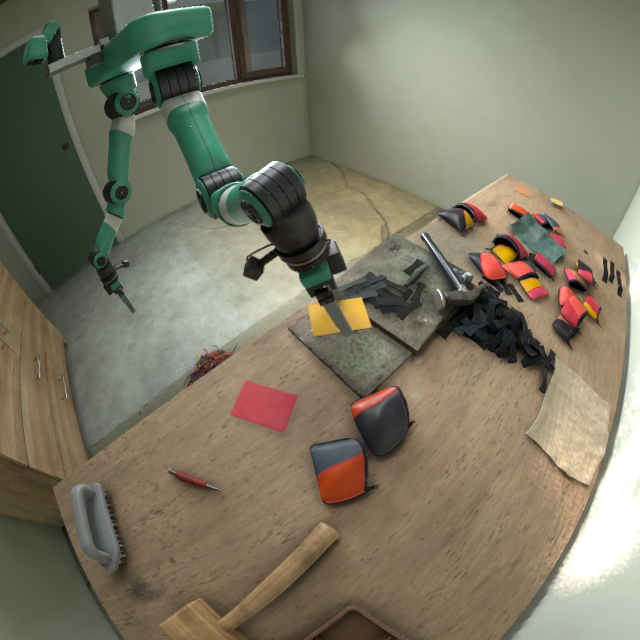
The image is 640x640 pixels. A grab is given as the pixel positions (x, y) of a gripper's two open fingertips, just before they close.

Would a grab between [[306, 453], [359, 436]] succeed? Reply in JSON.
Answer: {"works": false, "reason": "blocked"}

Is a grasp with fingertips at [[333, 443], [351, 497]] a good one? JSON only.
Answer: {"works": false, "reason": "slips"}

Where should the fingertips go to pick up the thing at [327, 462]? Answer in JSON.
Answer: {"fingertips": [[313, 478], [370, 461]]}

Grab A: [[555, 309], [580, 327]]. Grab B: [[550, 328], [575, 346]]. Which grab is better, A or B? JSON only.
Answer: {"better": "A", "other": "slips"}

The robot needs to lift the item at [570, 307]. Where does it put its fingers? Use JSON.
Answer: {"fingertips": [[557, 307], [581, 325]]}

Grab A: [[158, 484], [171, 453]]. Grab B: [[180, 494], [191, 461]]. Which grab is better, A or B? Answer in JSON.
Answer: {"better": "B", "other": "misses"}

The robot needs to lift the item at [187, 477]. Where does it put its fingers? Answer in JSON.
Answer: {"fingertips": [[192, 492], [198, 470]]}

